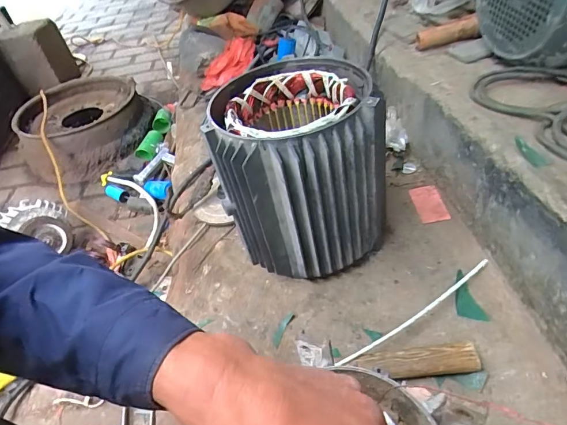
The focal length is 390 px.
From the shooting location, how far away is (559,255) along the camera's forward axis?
450 millimetres

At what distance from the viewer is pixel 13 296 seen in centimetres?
23.5

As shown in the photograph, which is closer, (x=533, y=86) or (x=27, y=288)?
(x=27, y=288)

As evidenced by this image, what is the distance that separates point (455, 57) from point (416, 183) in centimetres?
26.3

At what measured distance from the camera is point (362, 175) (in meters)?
0.522

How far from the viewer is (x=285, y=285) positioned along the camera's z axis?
0.635 m

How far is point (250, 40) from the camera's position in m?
1.337

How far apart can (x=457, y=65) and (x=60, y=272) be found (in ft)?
2.542

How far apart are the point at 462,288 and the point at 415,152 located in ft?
1.056

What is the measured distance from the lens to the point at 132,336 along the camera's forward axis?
219 mm

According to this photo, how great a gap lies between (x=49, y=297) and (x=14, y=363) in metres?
0.061

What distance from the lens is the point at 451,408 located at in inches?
12.26

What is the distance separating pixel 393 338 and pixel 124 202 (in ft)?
2.934

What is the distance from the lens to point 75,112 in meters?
1.504

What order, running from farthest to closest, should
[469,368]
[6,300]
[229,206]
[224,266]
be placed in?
[224,266], [229,206], [469,368], [6,300]

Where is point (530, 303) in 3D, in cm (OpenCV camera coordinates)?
(32.8, 12.1, 52.0)

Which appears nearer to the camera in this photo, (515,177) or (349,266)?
(515,177)

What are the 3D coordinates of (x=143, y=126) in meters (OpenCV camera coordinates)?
(-0.491, -0.302, 1.369)

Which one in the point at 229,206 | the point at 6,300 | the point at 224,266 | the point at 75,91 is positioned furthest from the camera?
the point at 75,91

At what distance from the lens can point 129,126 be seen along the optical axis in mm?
1370

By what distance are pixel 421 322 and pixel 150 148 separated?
1.037 m

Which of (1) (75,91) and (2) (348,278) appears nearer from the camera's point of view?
(2) (348,278)

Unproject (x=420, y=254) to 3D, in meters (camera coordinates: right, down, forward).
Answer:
(0.222, 0.068, 0.634)
